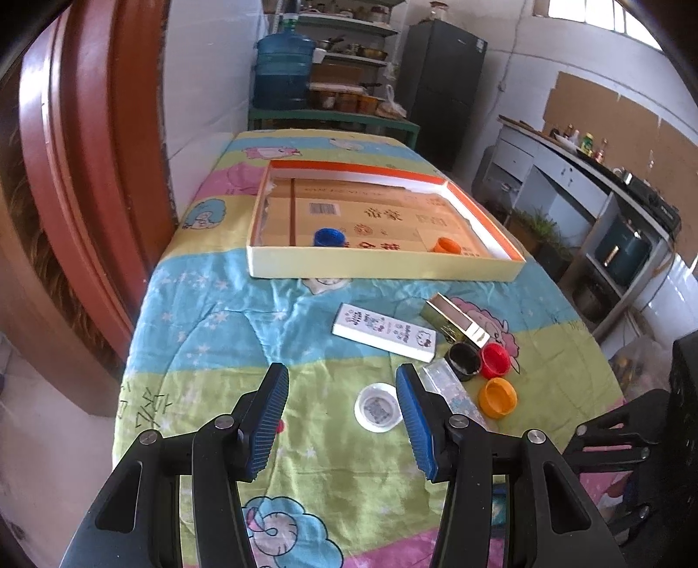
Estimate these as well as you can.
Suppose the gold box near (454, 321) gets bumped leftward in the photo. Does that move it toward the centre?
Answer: yes
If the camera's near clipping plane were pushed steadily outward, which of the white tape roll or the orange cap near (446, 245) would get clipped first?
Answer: the white tape roll
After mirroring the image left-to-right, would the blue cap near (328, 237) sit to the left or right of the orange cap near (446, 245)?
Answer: right
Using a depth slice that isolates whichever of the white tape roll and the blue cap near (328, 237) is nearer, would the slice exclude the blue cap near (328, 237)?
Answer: yes
